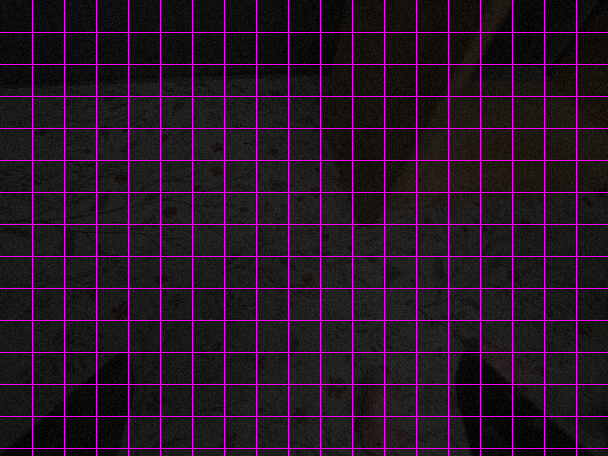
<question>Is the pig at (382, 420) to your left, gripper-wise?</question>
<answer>no</answer>
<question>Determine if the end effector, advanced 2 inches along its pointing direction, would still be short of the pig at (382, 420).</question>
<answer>yes</answer>
